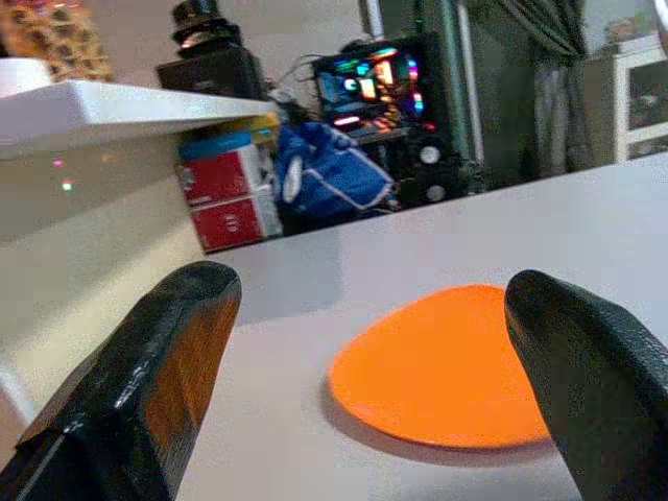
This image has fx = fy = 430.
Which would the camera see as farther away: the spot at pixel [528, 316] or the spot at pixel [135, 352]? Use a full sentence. For the spot at pixel [528, 316] versus the spot at pixel [135, 352], the deeper object is the spot at pixel [528, 316].
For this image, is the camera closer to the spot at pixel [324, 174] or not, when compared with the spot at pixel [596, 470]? Nope
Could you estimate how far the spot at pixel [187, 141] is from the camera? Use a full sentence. The distance between the lens and the spot at pixel [187, 141] is 105.6 centimetres.
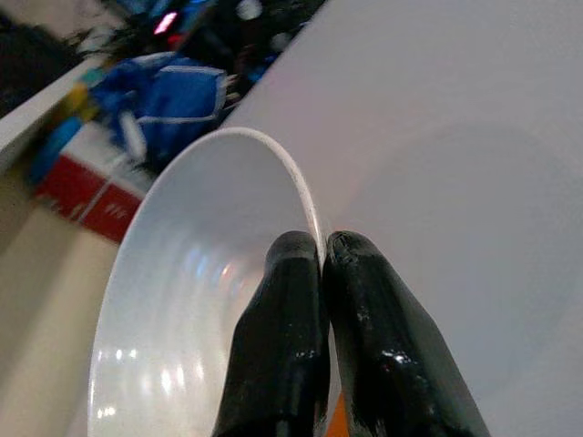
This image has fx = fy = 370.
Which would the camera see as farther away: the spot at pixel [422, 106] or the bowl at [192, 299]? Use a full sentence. For the spot at pixel [422, 106] versus the bowl at [192, 299], the deeper object is the spot at pixel [422, 106].
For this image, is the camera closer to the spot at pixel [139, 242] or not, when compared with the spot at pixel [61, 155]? Yep
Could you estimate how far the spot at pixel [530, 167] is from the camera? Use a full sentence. The distance between the lens and the spot at pixel [530, 167] is 19.1 centimetres.
